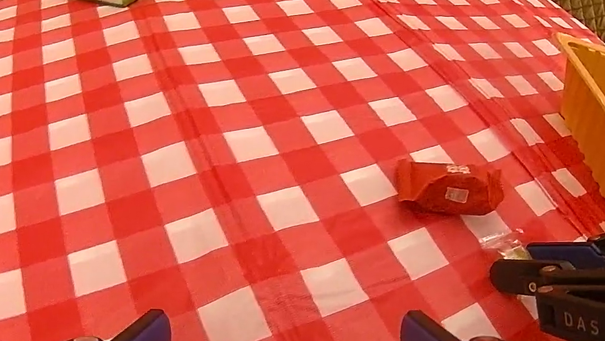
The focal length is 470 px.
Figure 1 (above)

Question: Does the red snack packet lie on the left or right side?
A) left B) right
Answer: B)

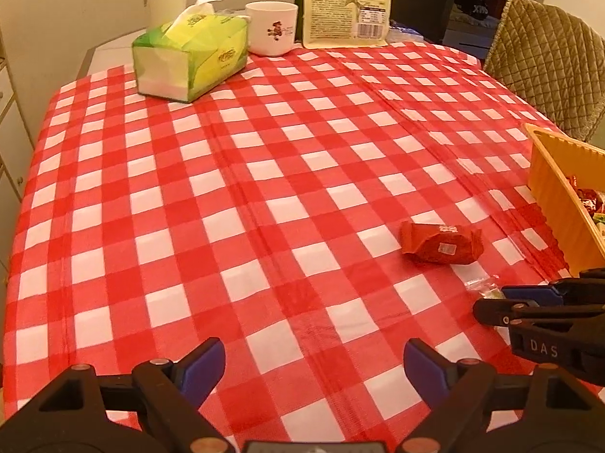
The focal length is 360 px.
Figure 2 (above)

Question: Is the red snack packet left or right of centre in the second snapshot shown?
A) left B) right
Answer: B)

